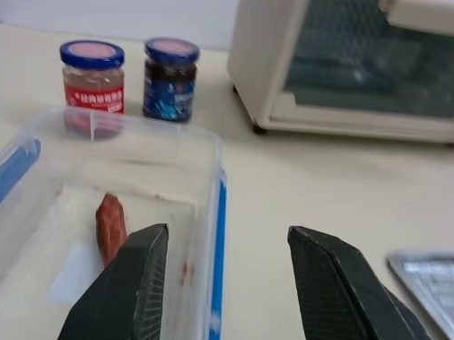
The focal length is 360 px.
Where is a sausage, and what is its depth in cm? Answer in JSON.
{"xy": [109, 216], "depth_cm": 25.4}
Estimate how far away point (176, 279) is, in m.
0.23
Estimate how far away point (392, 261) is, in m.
0.27
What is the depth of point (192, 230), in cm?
27.1
